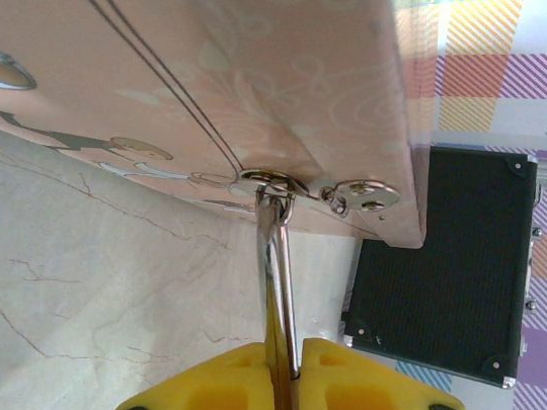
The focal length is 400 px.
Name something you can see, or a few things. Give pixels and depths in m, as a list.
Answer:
- key (277, 292): 0.074 m

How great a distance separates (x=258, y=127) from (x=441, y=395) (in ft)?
0.179

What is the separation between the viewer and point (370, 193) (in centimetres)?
9.2

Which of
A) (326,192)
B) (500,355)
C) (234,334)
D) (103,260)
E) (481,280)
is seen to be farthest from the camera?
(481,280)

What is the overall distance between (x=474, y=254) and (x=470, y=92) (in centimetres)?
29.8

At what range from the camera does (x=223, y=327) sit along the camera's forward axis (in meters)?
0.224

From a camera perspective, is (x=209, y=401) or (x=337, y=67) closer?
(x=337, y=67)

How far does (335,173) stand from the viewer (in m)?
0.083

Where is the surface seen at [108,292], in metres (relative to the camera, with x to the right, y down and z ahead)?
(-0.058, 0.031, 0.140)

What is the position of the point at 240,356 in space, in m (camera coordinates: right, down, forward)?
(-0.007, 0.031, 0.080)

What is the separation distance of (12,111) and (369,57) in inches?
2.89

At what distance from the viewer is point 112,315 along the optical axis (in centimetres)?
14.4

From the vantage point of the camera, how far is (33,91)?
71 millimetres

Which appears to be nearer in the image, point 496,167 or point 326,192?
point 326,192

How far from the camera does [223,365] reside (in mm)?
76

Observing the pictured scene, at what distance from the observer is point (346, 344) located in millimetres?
524

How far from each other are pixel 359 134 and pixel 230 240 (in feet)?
0.525

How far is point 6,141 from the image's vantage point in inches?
3.99
